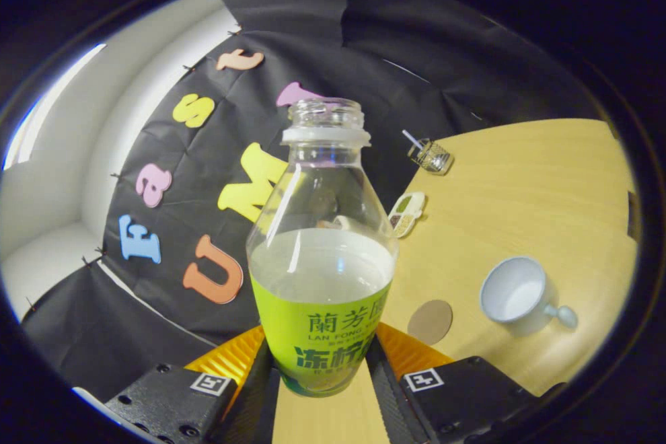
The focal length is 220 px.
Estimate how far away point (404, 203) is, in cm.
66.3
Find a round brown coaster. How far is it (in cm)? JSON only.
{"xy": [430, 321], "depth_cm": 32.0}
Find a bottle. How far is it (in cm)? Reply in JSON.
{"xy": [321, 257], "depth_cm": 7.3}
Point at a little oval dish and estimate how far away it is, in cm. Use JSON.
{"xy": [405, 213], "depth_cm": 62.4}
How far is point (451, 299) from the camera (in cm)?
30.9
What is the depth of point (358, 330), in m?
0.083
